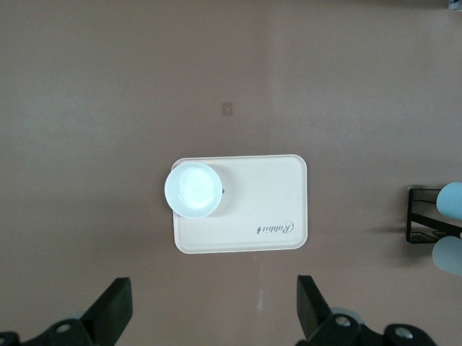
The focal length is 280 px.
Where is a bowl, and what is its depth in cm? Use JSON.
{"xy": [193, 184], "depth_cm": 61.7}
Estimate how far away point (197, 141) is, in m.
0.63
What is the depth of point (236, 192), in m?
0.64
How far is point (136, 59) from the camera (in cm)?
60.7
